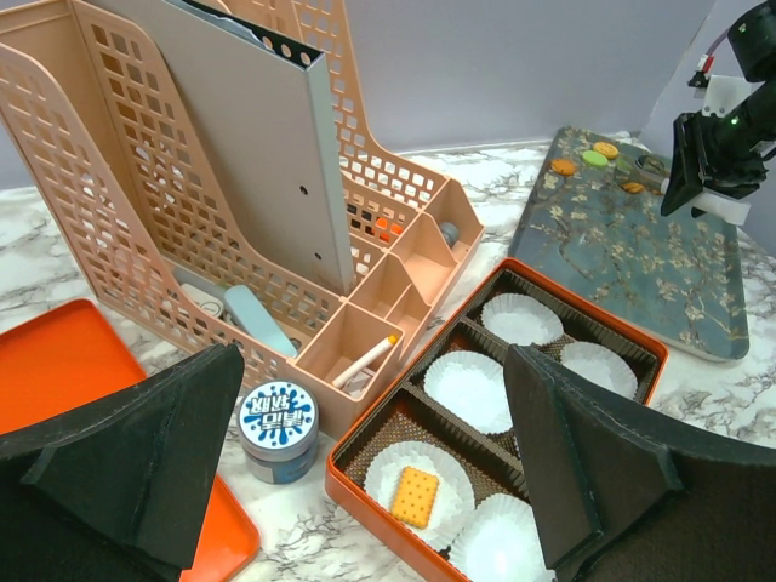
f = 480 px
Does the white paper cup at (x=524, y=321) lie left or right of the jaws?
right
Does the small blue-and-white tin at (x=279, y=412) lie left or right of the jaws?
left
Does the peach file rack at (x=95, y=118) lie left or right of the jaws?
left
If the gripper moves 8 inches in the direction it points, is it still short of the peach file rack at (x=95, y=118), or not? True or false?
True
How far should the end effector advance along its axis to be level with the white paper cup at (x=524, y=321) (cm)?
25.1
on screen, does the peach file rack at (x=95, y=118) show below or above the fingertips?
Above
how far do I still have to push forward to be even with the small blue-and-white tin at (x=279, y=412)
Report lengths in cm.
9.1
